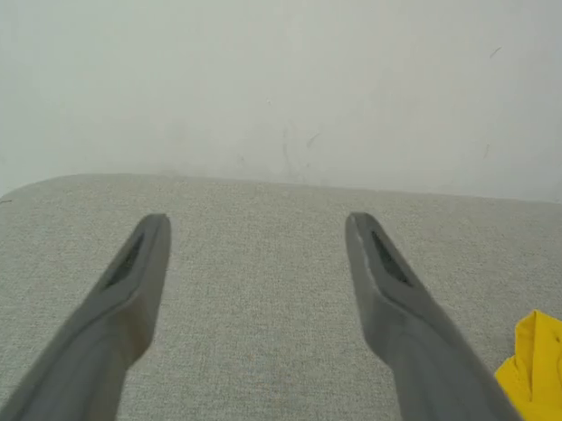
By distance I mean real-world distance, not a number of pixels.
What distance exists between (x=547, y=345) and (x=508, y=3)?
1.321 ft

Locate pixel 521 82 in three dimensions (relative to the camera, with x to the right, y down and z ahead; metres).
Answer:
(0.295, -0.156, 0.534)

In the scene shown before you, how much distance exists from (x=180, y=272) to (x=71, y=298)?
72 mm

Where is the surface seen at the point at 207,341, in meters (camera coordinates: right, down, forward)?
(-0.043, 0.076, 0.272)

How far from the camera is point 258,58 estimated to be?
1.733 ft

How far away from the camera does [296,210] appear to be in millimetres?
404

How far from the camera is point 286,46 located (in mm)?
519

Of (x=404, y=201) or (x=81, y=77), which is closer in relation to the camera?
(x=404, y=201)

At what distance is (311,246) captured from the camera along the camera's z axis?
353mm

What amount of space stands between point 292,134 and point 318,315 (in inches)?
13.37

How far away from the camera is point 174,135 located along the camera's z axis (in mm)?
593

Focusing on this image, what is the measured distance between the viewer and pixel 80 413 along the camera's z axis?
0.066 meters

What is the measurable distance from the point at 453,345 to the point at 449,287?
0.869 ft

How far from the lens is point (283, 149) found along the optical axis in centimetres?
59.8

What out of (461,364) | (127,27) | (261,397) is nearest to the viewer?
(461,364)

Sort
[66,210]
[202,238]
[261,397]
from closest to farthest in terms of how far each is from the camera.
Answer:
[261,397] < [202,238] < [66,210]

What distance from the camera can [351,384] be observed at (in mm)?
249

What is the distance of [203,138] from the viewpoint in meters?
0.595

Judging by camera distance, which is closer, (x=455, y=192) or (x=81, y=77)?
(x=81, y=77)

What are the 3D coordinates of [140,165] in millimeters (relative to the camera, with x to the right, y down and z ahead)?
(-195, -63, 621)

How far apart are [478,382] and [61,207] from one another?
0.417m

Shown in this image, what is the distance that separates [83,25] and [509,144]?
21.92 inches

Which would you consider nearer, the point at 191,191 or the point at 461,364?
the point at 461,364
